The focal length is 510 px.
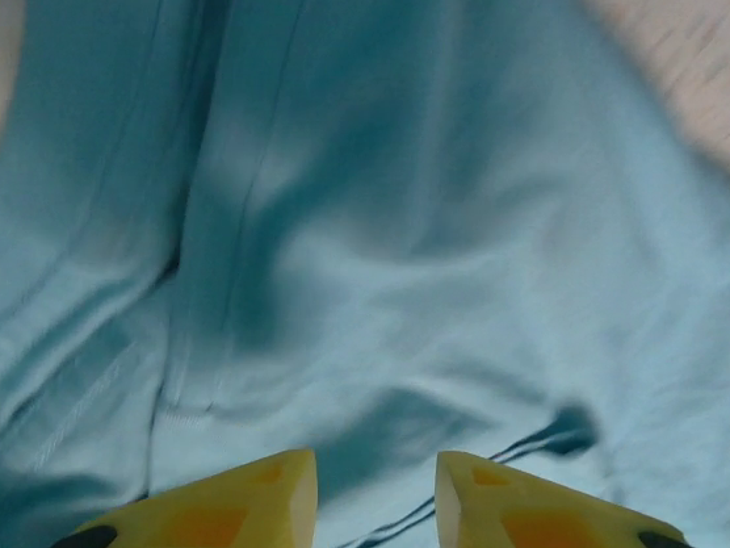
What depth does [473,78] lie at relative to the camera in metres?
0.113

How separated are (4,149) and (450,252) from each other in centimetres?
9.3

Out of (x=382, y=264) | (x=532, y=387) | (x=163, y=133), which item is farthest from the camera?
(x=532, y=387)

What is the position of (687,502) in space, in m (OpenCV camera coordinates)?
(0.140, 0.099, 0.215)

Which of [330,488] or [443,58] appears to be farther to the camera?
[330,488]

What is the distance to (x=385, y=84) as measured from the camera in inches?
4.17

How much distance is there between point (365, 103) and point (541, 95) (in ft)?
0.143

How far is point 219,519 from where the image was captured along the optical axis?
7.0 centimetres

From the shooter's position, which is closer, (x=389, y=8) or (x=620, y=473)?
(x=389, y=8)

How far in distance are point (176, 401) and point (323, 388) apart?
35 mm

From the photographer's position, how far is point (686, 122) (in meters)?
0.136

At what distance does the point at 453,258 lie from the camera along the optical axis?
0.412 ft

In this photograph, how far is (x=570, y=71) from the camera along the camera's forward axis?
11.9 cm

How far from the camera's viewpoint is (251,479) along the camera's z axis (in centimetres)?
7.6

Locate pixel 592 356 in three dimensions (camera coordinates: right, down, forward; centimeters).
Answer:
(7.1, 2.6, 15.7)

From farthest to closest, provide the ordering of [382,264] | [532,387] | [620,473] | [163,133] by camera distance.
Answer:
[620,473]
[532,387]
[382,264]
[163,133]

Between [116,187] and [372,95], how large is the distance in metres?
0.054

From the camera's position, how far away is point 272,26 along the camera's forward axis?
0.096 m

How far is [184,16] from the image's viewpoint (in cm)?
9.2

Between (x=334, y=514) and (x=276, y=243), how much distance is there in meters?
0.080

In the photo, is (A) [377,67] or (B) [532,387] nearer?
(A) [377,67]

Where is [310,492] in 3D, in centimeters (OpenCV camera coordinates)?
(-0.9, 3.7, 8.6)

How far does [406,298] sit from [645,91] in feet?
0.261
